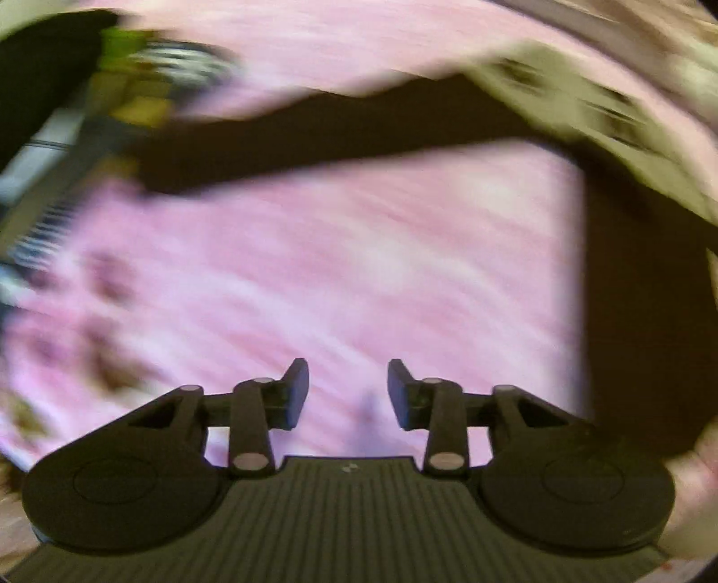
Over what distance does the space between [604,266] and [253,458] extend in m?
0.328

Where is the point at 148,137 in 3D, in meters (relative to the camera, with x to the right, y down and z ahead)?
(-0.179, -0.133, 0.239)

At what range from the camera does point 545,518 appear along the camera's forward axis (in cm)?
4.0

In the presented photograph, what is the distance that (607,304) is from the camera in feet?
0.786

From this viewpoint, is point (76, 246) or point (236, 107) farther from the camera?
point (236, 107)

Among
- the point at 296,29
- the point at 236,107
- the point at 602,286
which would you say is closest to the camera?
the point at 602,286

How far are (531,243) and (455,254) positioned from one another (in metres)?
0.077

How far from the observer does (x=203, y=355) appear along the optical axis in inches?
8.09

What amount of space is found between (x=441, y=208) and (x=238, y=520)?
0.254 m

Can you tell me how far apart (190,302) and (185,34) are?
1.295ft

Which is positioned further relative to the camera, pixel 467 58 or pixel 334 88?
pixel 467 58

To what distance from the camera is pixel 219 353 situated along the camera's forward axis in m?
0.207

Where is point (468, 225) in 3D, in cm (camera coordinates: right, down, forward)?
(9.5, -4.9, 25.5)

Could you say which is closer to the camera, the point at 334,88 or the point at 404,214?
the point at 404,214

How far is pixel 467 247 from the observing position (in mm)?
248

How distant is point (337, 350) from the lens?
0.712ft

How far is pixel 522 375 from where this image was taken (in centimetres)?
22.0

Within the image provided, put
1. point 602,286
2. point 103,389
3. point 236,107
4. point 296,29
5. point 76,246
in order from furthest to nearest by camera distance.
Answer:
1. point 296,29
2. point 236,107
3. point 602,286
4. point 76,246
5. point 103,389

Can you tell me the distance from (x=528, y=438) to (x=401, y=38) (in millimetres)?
443

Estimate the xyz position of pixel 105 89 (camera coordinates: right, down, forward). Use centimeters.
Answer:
(-20.9, -16.9, 19.2)

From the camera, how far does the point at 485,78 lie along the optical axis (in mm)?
321

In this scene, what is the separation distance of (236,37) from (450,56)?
0.271m

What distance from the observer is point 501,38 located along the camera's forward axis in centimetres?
36.4
